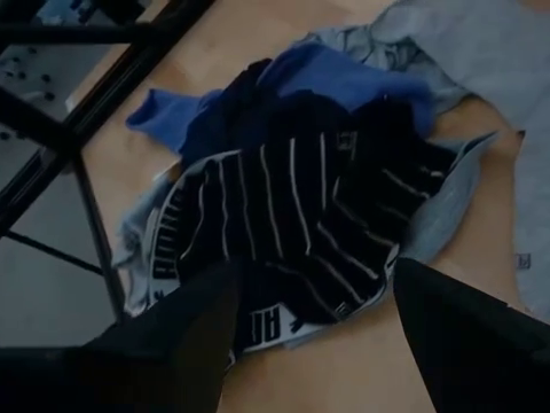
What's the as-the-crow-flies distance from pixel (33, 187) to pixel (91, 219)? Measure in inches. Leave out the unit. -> 7.3
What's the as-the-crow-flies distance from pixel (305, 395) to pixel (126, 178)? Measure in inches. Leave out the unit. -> 14.0
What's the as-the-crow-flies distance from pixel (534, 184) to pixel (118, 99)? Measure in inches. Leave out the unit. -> 22.1
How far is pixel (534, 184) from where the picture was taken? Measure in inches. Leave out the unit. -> 9.1
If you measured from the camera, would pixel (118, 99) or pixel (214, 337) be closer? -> pixel (214, 337)
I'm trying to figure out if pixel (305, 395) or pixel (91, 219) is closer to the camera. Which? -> pixel (305, 395)
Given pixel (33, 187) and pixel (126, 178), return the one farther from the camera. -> pixel (33, 187)
